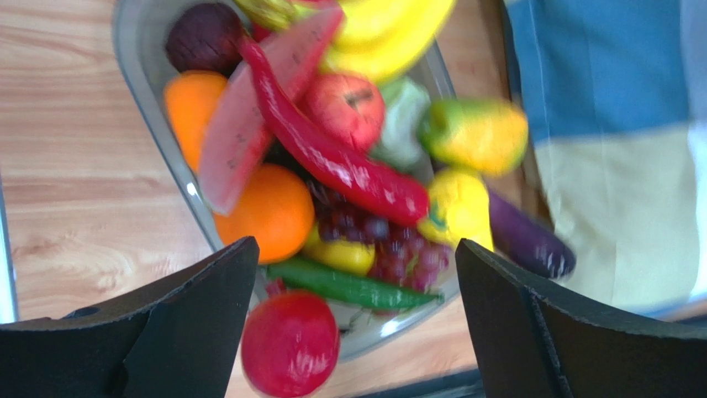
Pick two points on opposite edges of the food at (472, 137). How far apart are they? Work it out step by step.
Real span ≈ 5.4 cm
Edges: (464, 166), (483, 99)
Span in the image = √((483 - 464)² + (166 - 99)²) = 70 px
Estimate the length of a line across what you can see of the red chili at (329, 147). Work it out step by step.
Real span ≈ 13.9 cm
Edges: (253, 83), (417, 222)
Span in the image = √((417 - 253)² + (222 - 83)²) = 215 px
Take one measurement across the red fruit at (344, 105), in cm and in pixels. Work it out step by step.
Real span ≈ 5.7 cm
Edges: (310, 86), (382, 127)
Span in the image = √((382 - 310)² + (127 - 86)²) = 83 px
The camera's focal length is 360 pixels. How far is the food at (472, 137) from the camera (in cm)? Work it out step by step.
Distance = focal length · real span / span in the image = 360 · 5.4 / 70 = 27.8 cm
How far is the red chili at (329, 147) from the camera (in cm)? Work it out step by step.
Distance = focal length · real span / span in the image = 360 · 13.9 / 215 = 23.3 cm
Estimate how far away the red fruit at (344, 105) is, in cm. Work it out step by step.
Distance = focal length · real span / span in the image = 360 · 5.7 / 83 = 24.7 cm
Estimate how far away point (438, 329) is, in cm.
44.2
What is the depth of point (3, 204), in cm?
30.3
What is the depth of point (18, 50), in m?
0.300
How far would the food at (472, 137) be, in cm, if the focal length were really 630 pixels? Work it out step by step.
Distance = focal length · real span / span in the image = 630 · 5.4 / 70 = 48.6 cm
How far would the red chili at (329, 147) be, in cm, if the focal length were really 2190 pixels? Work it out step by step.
Distance = focal length · real span / span in the image = 2190 · 13.9 / 215 = 141.6 cm
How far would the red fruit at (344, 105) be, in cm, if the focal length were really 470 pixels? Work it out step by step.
Distance = focal length · real span / span in the image = 470 · 5.7 / 83 = 32.3 cm
